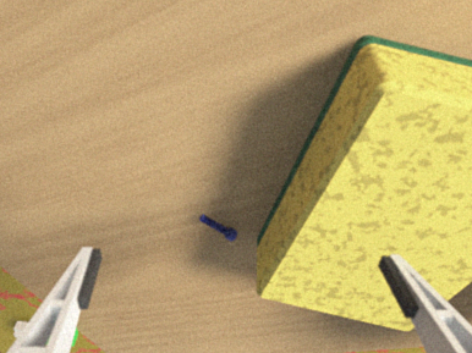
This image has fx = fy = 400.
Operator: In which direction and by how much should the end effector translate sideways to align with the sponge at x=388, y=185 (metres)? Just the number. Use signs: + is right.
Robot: 0.048
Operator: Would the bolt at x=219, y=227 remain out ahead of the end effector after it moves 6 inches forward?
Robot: Nope.
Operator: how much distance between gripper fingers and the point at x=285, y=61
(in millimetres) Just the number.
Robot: 70
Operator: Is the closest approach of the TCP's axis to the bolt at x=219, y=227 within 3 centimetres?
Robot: Nope.
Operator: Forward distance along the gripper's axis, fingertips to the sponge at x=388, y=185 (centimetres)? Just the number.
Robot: 2.2
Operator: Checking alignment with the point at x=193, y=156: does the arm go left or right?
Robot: left
